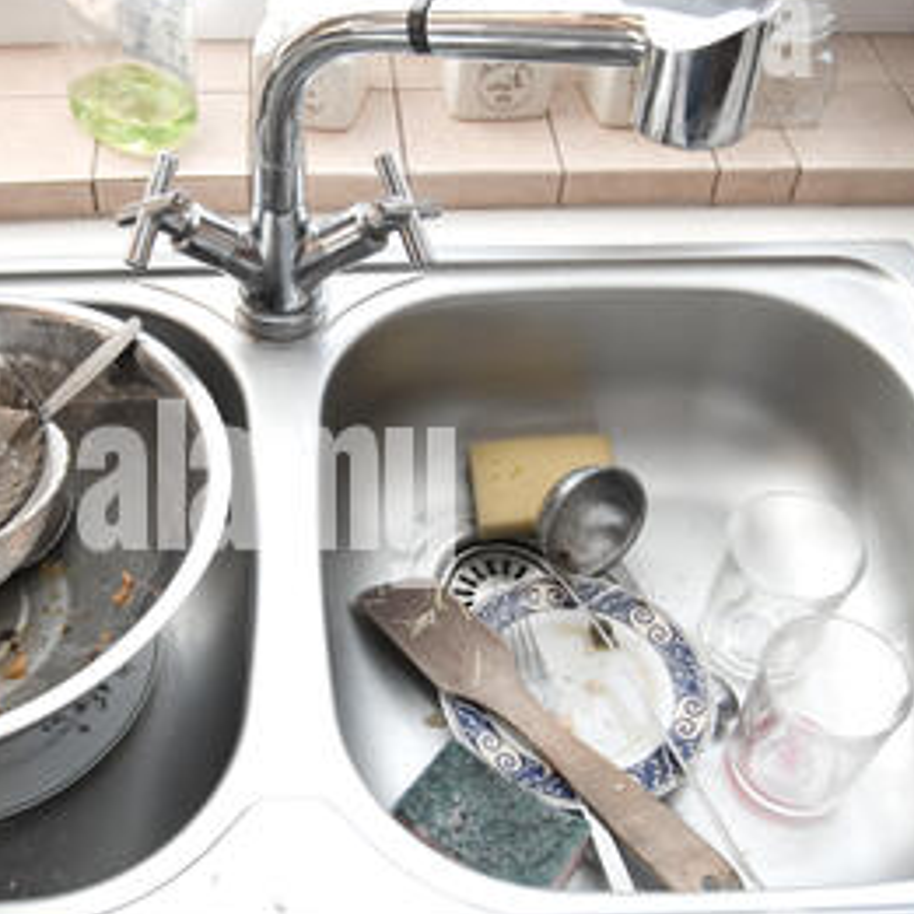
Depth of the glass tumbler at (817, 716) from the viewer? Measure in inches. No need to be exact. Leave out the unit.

31

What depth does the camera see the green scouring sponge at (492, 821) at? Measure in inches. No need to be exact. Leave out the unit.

30

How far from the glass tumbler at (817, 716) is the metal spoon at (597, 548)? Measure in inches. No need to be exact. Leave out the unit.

6

